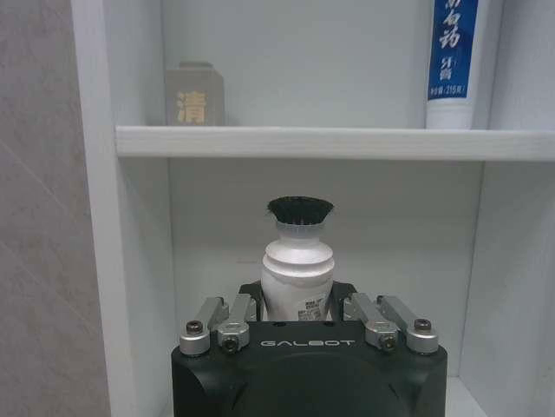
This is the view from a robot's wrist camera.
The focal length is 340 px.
[INFO] measured depth of the spot at pixel (85, 49): 0.181 m.
[INFO] d(the spot at pixel (326, 13), the spot at pixel (256, 162)): 0.126 m.
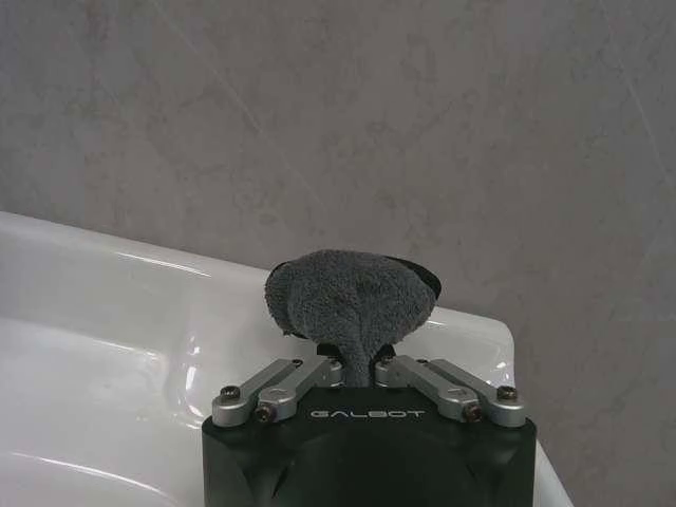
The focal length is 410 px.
[INFO] measured depth of the towel near (351, 299): 0.177 m.
[INFO] d(the spot at pixel (210, 270), the towel near (351, 299)): 0.134 m.
